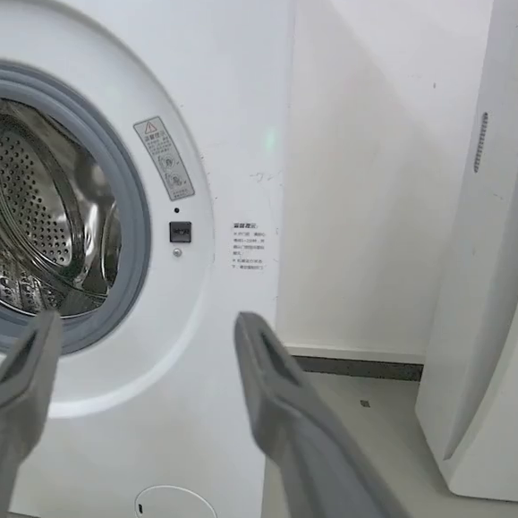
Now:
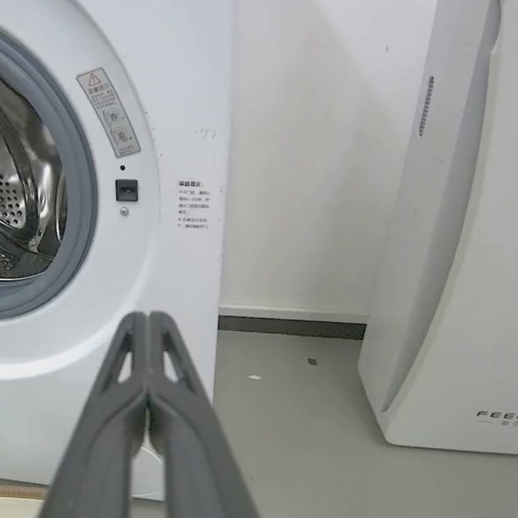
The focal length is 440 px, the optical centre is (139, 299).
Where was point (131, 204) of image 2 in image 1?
[184, 245]
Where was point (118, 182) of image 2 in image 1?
[172, 225]
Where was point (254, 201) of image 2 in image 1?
[300, 238]
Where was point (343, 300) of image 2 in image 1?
[396, 338]
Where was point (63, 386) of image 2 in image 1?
[113, 425]
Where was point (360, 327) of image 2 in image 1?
[416, 368]
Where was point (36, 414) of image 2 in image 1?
[83, 453]
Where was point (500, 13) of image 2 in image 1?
out of view
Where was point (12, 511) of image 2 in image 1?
out of view
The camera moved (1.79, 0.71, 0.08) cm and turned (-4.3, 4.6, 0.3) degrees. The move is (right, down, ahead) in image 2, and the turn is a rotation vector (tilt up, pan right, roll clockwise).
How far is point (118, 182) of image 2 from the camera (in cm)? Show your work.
In image 1: (172, 225)
Lens distortion: small
Without the rotation = (172, 225) rotated by (4.3, -4.6, -0.3) degrees = (136, 191)
Parallax in x = 136 - 118 = 18 px
Pixels from centre = 136 - 139 = -3 px
Depth = (focal length * move right - pixels from centre * move ahead) / parallax = (440 * 1.79 - (-3) * 0.08) / 18 = (787.6 - (-0.24)) / 18 = 787.84 / 18 = 43.8 cm
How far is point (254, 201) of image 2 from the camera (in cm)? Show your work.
In image 1: (300, 238)
Lens distortion: small
Without the rotation = (300, 238) rotated by (4.3, -4.6, -0.3) degrees = (262, 205)
Parallax in x = 262 - 254 = 8 px, too small to triangulate
Depth ~ 90.2 cm
